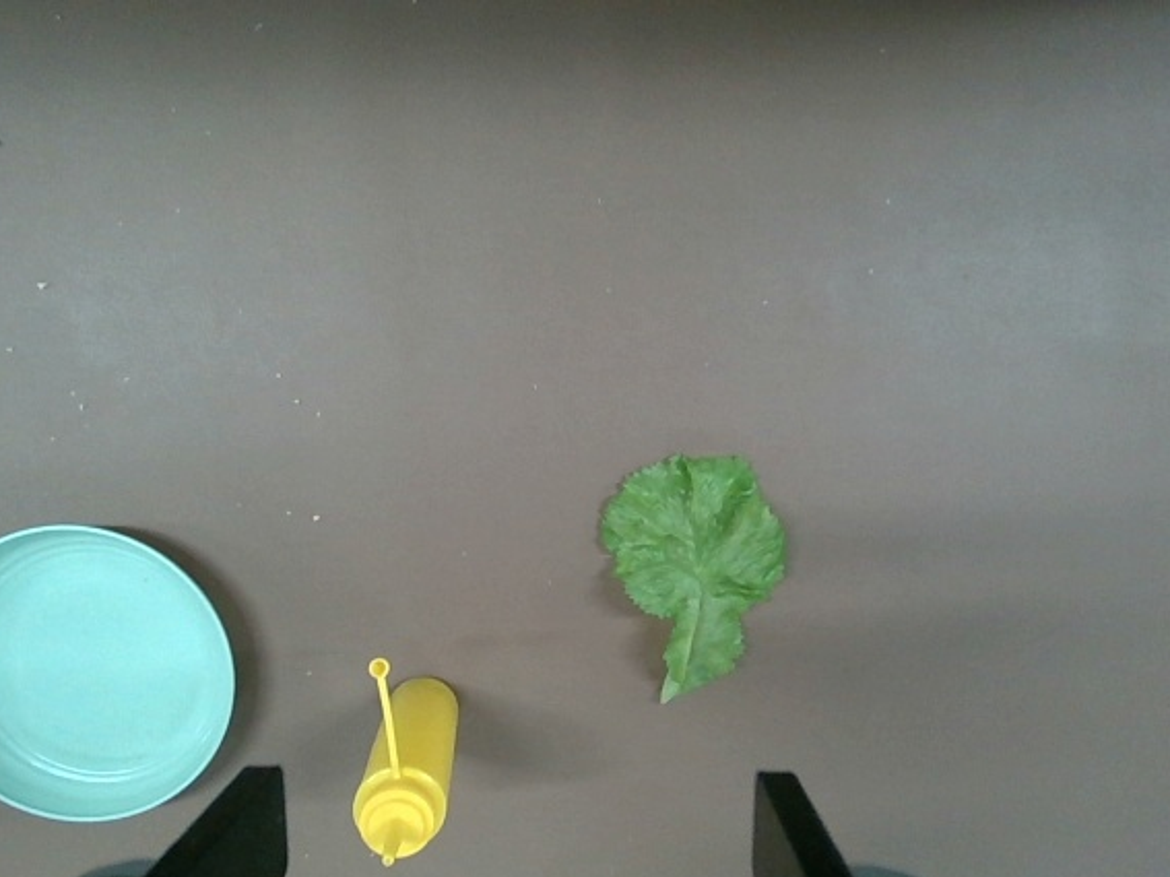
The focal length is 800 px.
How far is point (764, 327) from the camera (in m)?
0.525
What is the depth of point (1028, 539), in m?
0.552
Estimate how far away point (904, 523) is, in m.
0.547
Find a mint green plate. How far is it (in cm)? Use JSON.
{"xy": [77, 686], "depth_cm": 53.1}
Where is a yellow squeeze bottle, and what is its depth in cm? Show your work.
Pixel: (399, 809)
Edge pixels: (371, 760), (451, 770)
Size in the image = sqrt((451 - 371)^2 + (770 - 760)^2) = 81 px
Real size: about 4.3 cm
Depth = focal length * real size / size in the image = 800 * 4.3 / 81 = 42.5 cm
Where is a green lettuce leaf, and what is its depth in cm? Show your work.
Pixel: (692, 535)
Edge pixels: (665, 461), (737, 657)
Size in the image = sqrt((737 - 665)^2 + (657 - 461)^2) = 209 px
Real size: about 14.3 cm
Depth = focal length * real size / size in the image = 800 * 14.3 / 209 = 54.7 cm
